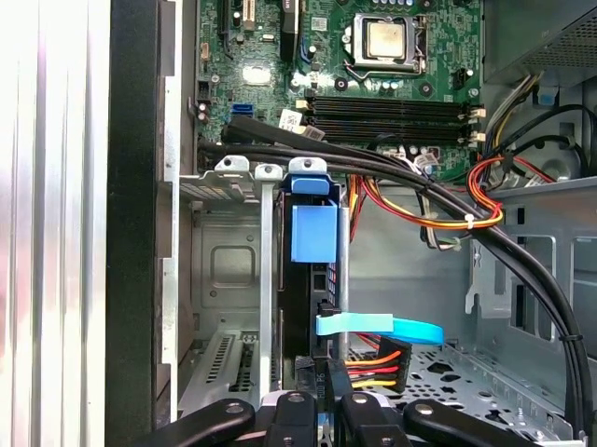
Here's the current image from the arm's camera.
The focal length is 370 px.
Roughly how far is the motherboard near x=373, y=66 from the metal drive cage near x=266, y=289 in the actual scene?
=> Close to 231 millimetres.
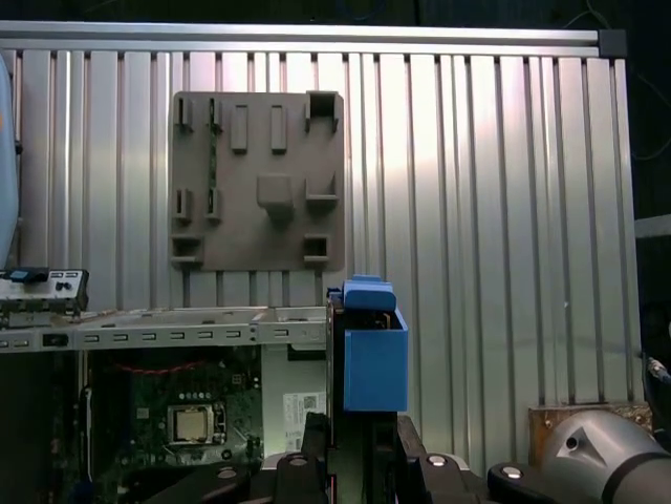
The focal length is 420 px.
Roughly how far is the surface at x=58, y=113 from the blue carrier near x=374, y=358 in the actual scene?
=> Close to 547 millimetres.
